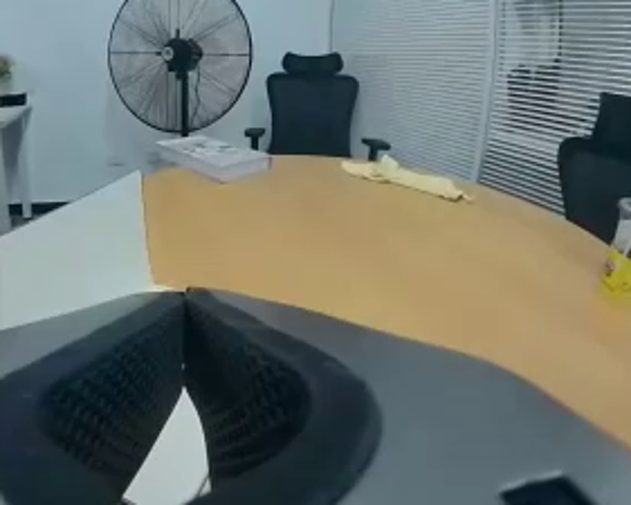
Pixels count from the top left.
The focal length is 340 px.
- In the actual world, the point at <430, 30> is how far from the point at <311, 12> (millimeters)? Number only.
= 968
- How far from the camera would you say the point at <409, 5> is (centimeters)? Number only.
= 139.9
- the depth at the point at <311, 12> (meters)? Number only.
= 1.913
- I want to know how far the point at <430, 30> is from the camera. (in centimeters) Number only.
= 137.0
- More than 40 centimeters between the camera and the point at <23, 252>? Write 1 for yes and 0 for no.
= 0
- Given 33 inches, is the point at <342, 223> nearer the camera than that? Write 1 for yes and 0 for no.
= 1
